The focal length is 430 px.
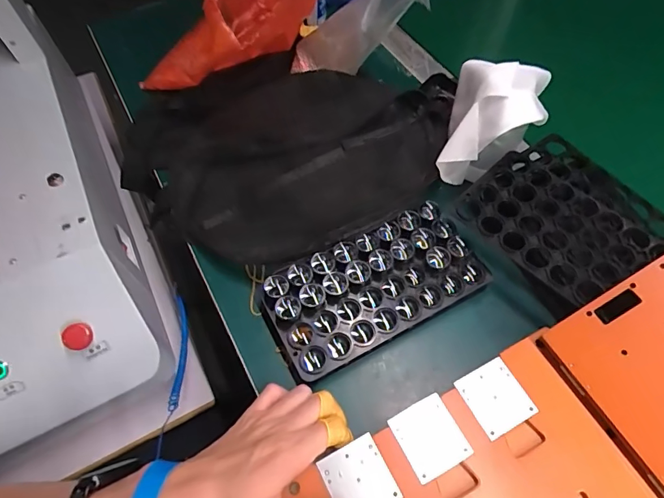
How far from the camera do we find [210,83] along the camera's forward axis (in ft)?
1.63

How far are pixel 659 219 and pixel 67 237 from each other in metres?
0.59

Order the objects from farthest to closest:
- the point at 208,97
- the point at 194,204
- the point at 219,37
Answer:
the point at 208,97 > the point at 194,204 > the point at 219,37

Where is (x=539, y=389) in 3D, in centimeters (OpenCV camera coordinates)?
(16.0, 10.8, 33.5)

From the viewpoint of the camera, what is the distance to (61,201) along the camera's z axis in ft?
1.68

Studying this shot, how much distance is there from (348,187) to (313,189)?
0.04 m

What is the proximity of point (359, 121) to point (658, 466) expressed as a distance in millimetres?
401

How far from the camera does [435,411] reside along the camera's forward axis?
1.080ft

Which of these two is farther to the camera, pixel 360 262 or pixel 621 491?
pixel 360 262

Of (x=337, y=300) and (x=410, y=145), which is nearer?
(x=337, y=300)

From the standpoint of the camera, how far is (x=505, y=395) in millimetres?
334

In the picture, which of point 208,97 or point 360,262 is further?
point 208,97

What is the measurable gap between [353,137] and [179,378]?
36.3 cm

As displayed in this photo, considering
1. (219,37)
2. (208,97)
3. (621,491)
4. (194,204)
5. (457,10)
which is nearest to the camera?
(621,491)

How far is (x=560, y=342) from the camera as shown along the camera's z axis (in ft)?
1.09

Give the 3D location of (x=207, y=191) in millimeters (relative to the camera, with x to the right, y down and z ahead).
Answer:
(-128, -59, 447)

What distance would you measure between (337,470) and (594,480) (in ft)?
0.59

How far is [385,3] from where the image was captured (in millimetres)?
454

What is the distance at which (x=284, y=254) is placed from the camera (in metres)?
0.41

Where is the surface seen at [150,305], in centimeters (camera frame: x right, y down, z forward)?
(-23.9, 7.5, 57.1)

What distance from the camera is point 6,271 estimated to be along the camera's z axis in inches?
18.23

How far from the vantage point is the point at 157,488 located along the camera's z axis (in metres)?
0.30

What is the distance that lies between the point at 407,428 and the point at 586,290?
0.598 feet
